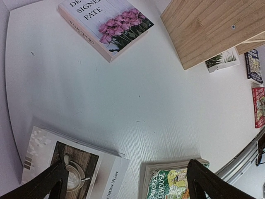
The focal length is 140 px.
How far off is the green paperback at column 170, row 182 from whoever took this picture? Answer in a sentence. It's about 314 mm away.
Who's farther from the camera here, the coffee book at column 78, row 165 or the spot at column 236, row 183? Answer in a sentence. The spot at column 236, row 183 sits farther back.
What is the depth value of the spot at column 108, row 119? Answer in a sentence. It's 328 mm away.
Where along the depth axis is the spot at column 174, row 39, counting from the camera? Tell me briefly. Close to 391 mm.
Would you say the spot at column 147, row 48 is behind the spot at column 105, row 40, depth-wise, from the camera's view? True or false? True
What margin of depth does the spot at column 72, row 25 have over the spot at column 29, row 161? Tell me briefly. Estimated 92 mm.
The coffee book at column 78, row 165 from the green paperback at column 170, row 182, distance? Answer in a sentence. I get 233 mm.
